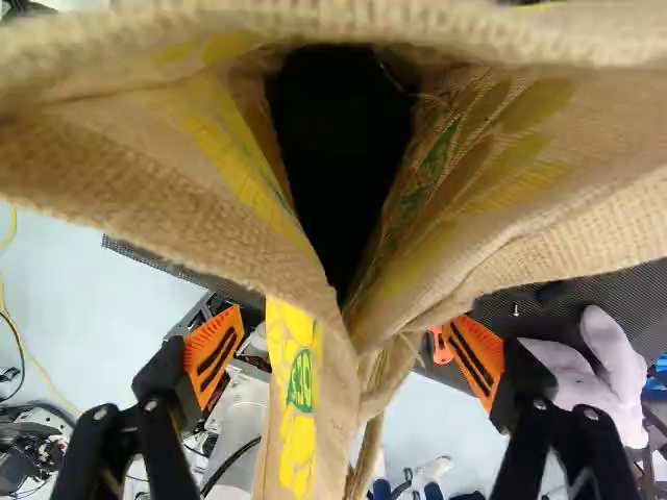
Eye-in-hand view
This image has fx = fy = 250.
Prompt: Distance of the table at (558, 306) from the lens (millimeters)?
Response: 446 millimeters

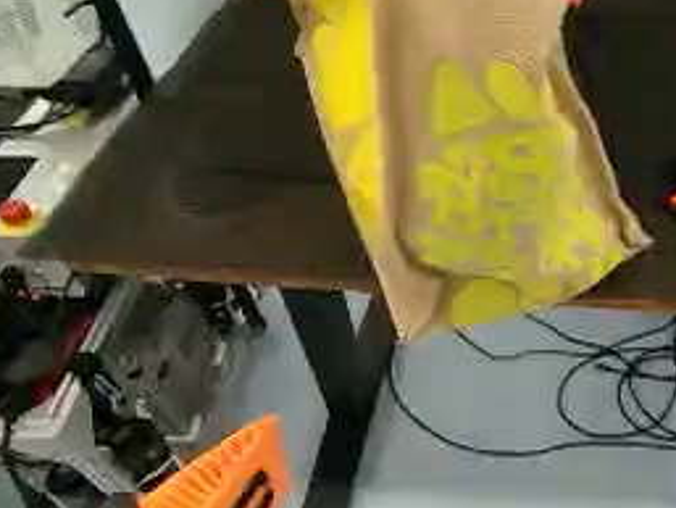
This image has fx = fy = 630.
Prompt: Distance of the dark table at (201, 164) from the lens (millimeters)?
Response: 664 millimeters

